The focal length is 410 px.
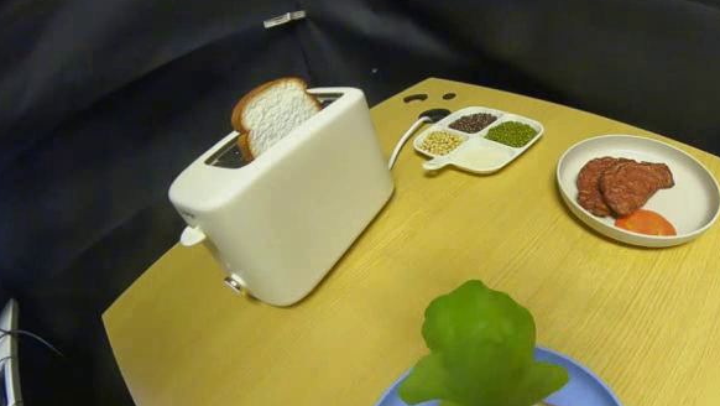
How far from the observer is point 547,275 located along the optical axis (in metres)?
0.356

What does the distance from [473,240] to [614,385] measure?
8.96 inches

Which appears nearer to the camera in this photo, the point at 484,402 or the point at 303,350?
the point at 484,402

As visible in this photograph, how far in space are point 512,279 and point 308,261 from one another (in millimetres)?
206

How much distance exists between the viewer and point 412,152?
596 millimetres

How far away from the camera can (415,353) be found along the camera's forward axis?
335mm

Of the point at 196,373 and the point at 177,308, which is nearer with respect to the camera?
the point at 196,373

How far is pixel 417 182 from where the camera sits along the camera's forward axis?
534mm

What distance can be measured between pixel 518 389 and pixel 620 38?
607mm

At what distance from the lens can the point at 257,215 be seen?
347 mm

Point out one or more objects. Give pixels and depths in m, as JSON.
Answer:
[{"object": "white toaster", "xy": [292, 203], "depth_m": 0.375}, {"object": "small white divided tray", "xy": [480, 140], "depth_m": 0.553}, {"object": "bread slice", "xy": [274, 114], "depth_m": 0.383}, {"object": "white round plate", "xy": [693, 190], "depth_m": 0.370}, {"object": "leafy greens", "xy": [480, 352], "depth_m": 0.148}]

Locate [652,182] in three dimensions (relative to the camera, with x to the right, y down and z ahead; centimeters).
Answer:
(33.1, -4.2, 38.3)

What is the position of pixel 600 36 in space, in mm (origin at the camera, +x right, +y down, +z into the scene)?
(337, -322, 508)

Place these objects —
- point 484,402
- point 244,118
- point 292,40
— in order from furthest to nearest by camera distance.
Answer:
point 292,40
point 244,118
point 484,402

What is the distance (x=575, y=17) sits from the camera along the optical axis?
0.522 metres

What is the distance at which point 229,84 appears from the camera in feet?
3.145

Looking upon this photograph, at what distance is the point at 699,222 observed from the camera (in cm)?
33.0

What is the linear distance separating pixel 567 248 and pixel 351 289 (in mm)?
232
